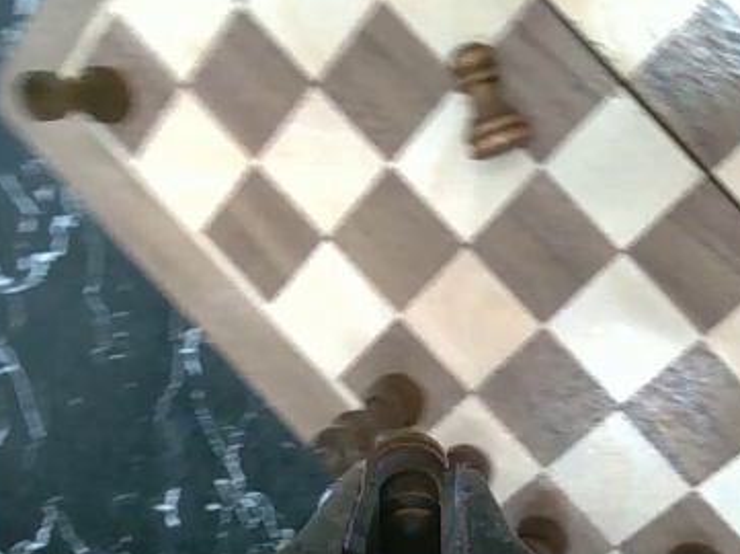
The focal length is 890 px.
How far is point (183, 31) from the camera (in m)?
0.253
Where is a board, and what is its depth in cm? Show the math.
Position in the image: (550, 278)
Edges: (300, 434), (647, 108)
Size in the image = √((647 − 300)² + (434 − 108)²) = 476 px
Physical size ≈ 14.1 cm
Depth = focal length × physical size ÷ size in the image = 890 × 14.1 ÷ 476 = 26.4 cm
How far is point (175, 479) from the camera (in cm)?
33.6
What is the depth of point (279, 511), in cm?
32.4
